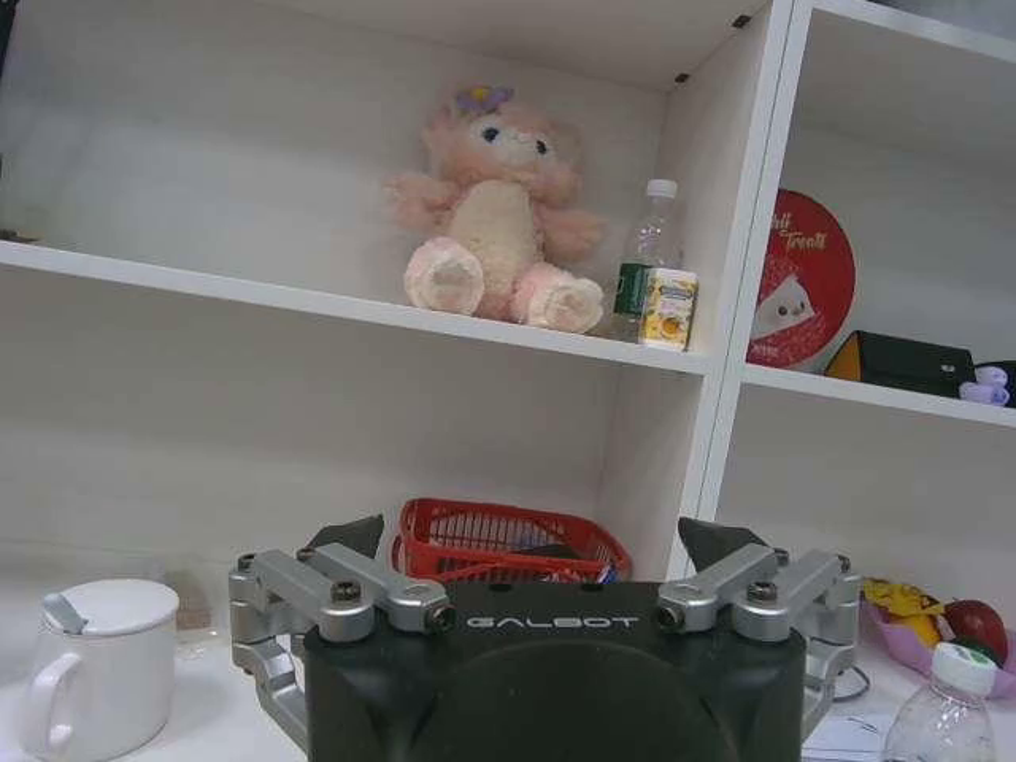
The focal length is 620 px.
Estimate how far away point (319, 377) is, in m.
0.76
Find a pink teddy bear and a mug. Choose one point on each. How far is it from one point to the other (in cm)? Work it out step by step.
Pink teddy bear: pixel (494, 215), depth ≈ 65.3 cm
Mug: pixel (100, 669), depth ≈ 41.5 cm
Gap in the image plane ≈ 45.5 cm
Depth gap = 65.3 - 41.5 = 23.8 cm
Distance = √(gap in the image plane² + depth gap²) = √(45.5² + 23.8²) = 51.3 cm
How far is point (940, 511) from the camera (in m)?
0.90
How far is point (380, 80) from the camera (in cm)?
73.7
